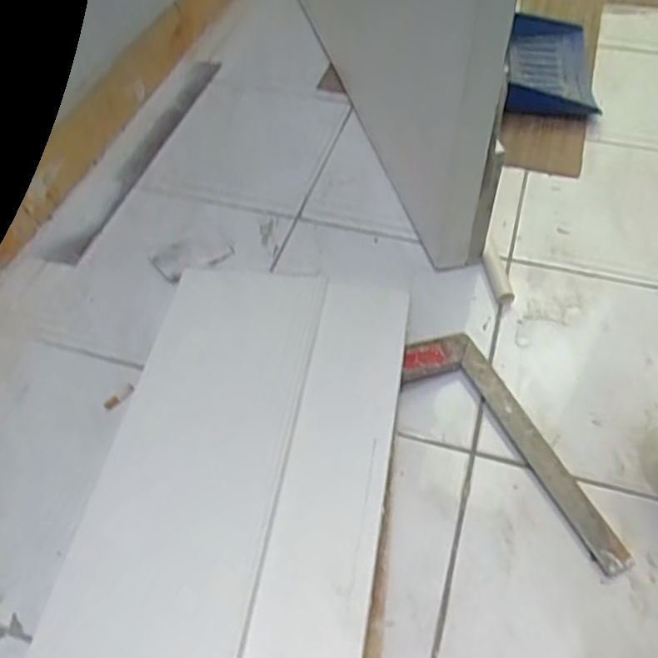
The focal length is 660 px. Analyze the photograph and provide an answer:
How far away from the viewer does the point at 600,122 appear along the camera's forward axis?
1.012 metres

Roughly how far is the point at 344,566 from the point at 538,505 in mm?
211

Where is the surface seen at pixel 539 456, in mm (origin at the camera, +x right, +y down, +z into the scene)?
(216, 132, 679)

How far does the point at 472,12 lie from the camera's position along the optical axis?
0.642 metres

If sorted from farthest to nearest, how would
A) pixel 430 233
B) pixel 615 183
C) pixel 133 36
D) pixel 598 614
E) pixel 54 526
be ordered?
pixel 133 36
pixel 615 183
pixel 430 233
pixel 54 526
pixel 598 614

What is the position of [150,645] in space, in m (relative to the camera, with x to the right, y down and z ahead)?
(-0.160, 0.283, 0.590)

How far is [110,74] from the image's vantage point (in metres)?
1.022

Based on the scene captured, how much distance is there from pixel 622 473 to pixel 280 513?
1.165ft

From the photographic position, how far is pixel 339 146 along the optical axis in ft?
3.388

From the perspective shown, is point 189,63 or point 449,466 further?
point 189,63

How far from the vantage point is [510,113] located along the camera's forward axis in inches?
39.50

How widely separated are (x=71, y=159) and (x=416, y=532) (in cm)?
71.2

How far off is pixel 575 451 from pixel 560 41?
0.766 meters

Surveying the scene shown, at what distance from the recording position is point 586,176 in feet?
3.123

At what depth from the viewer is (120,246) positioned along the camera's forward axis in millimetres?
882

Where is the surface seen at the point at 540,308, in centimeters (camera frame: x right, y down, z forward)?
(25.9, -2.5, 80.6)

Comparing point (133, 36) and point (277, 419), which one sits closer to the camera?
point (277, 419)

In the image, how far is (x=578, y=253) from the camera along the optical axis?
847 mm

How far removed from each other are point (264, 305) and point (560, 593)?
0.400 m

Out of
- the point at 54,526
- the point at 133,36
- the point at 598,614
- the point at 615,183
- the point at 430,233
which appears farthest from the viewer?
the point at 133,36

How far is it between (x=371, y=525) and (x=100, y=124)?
0.747m

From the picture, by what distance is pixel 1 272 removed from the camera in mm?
859

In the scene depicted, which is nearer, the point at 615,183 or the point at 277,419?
the point at 277,419
